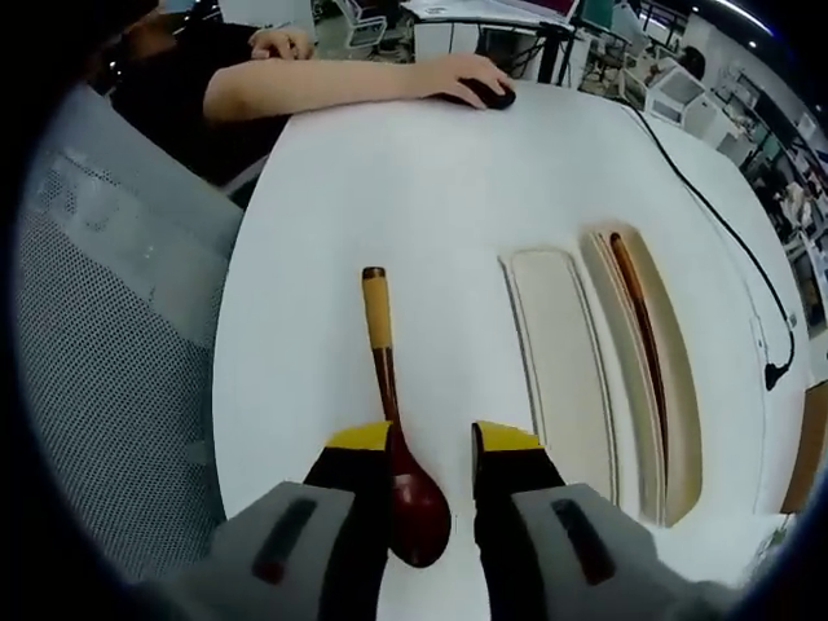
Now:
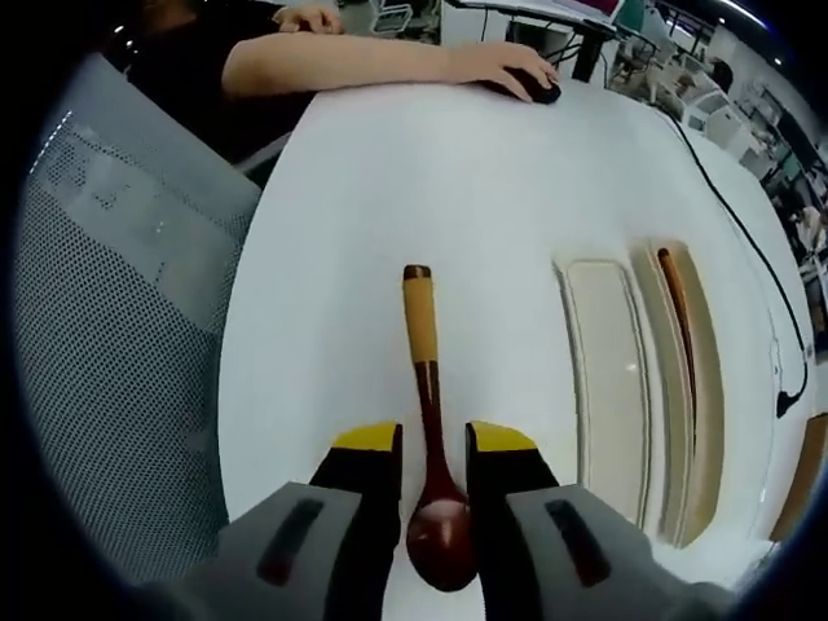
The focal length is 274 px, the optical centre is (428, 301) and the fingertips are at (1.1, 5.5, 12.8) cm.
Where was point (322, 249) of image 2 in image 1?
[297, 260]
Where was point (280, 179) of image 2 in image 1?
[260, 199]
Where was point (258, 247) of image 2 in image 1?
[242, 263]
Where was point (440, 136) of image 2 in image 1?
[398, 150]
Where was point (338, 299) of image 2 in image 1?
[311, 303]
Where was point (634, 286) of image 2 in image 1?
[582, 271]
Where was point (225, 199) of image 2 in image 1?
[211, 221]
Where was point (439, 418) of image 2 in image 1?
[395, 397]
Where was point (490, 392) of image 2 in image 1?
[443, 375]
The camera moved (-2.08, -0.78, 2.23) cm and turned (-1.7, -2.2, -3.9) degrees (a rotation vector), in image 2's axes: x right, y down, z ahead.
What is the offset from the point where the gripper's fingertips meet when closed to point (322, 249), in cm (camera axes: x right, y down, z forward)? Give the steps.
Same point in image 1: (297, 260)
Lens distortion: too large to triangulate
Depth ~ 16.7 cm
Right of the camera ~ -6.9 cm
Down from the camera ~ -3.4 cm
From the fingertips = (right, down, depth) - fingertips = (-6.9, -3.4, 16.7) - (1.1, 5.5, 12.8) = (-8.0, -8.9, 3.9) cm
Would closing now pinch that exact spot? no
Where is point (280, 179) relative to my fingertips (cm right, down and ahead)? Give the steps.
Same point in image 1: (260, 199)
Lens distortion: too large to triangulate
Depth ~ 19.7 cm
Right of the camera ~ -13.1 cm
Down from the camera ~ -10.7 cm
From the fingertips = (right, down, depth) - fingertips = (-13.1, -10.7, 19.7) - (1.1, 5.5, 12.8) = (-14.2, -16.2, 6.9) cm
Would closing now pinch that exact spot? no
